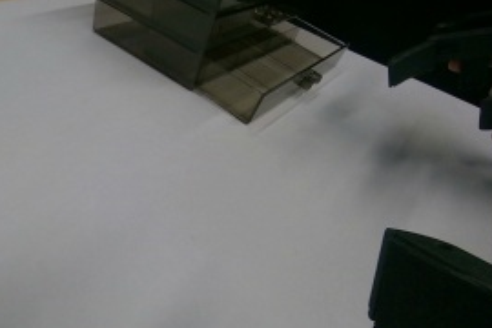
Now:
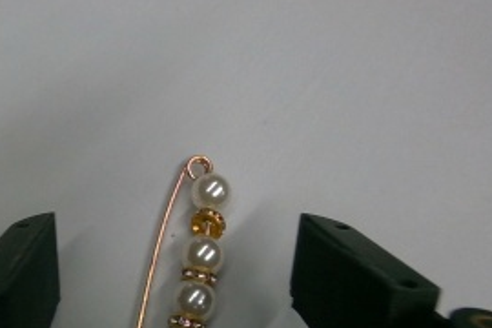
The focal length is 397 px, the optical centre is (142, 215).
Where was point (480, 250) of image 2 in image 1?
[106, 307]
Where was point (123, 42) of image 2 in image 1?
out of view
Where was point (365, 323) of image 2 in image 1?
on the gripper
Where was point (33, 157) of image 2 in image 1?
out of view
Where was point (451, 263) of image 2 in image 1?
[83, 314]
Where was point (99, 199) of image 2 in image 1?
out of view
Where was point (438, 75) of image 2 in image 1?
[108, 208]
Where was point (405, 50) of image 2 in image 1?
[91, 194]
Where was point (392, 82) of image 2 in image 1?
[76, 211]
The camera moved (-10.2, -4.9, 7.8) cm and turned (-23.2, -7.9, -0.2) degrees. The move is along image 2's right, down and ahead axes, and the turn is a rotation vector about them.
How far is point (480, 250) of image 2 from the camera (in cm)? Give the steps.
Same point in image 1: (106, 307)
Lens distortion: small
Without the rotation = (106, 307) rotated by (23.2, 7.9, 0.2) degrees = (162, 144)
Shift in x = 162 - 480 = -318 px
Pixels from centre = 162 - 142 = 20 px
Depth = (focal length * move right - pixels from centre * move ahead) / shift = (397 * (-10.2) - 20 * 7.8) / (-318) = (-4049.4 - 156) / (-318) = -4205.4 / (-318) = 13.2 cm
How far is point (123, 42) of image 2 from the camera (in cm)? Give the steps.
Same point in image 1: out of view, so can't triangulate
Depth by eye: about 14.3 cm
